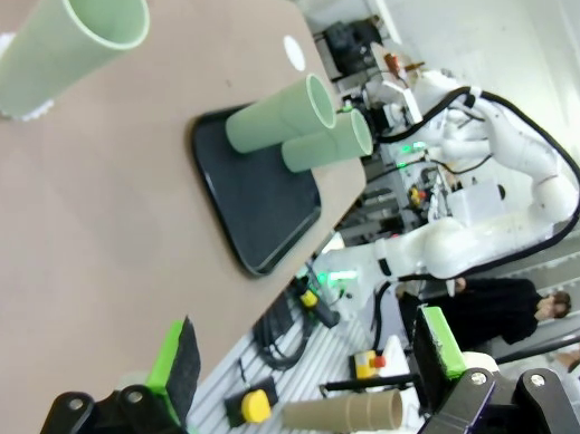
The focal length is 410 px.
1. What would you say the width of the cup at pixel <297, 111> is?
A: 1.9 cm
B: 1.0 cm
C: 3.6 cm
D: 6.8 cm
D
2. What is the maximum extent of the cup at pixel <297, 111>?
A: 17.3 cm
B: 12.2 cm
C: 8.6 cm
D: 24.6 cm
A
